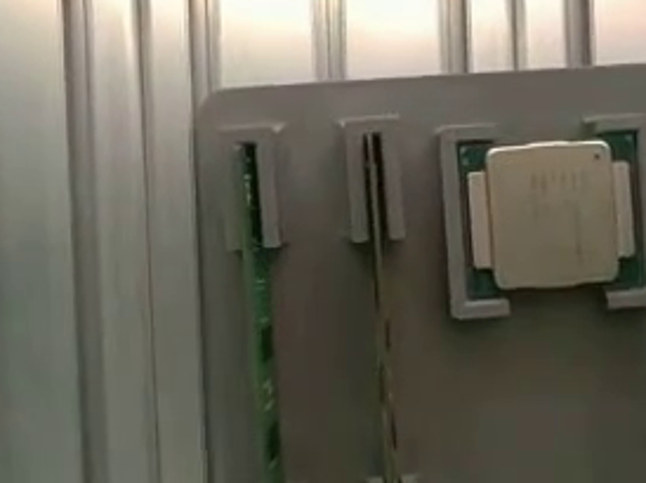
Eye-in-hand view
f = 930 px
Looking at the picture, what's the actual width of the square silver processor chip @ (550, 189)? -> 3.9 centimetres
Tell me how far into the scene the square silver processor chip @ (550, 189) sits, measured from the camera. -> 27.7 centimetres
